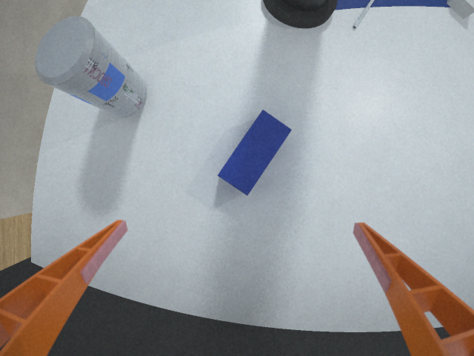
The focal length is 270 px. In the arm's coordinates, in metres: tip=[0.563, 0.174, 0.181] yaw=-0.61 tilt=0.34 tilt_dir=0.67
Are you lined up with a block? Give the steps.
Block: pixel (254, 152)
Going straight down, the gripper lands at: (233, 194)
Error right in the picture ≈ 0.018 m
Error up in the picture ≈ 0.041 m
Picture right, in the arm's axes = (cos(yaw), sin(yaw)) = (cos(-0.61), sin(-0.61)) = (0.820, -0.573)
Picture up, in the arm's axes = (-sin(yaw), cos(yaw)) = (0.573, 0.820)
Move = error right × picture right + error up × picture up = 0.018 × (0.820, -0.573) + 0.041 × (0.573, 0.820) = (0.038, 0.023) m
New position = tip + move = (0.563, 0.174) + (0.038, 0.023) = (0.601, 0.197) m
Length of the move = √(0.038² + 0.023²) = 0.044 m
Lined up (within 0.02 m)? 0.044 ≥ 0.02, so no
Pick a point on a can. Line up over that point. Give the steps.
Can: pixel (89, 67)
Going straight down, the gripper lands at: (233, 194)
Error right in the picture ≈ -0.101 m
Error up in the picture ≈ 0.094 m
Picture right, in the arm's axes = (cos(yaw), sin(yaw)) = (cos(-0.61), sin(-0.61)) = (0.820, -0.573)
Picture up, in the arm's axes = (-sin(yaw), cos(yaw)) = (0.573, 0.820)
Move = error right × picture right + error up × picture up = -0.101 × (0.820, -0.573) + 0.094 × (0.573, 0.820) = (-0.029, 0.135) m
New position = tip + move = (0.563, 0.174) + (-0.029, 0.135) = (0.534, 0.309) m
Length of the move = √((-0.029)² + 0.135²) = 0.138 m
Already lined up (within 0.02 m)? 0.138 ≥ 0.02, so no
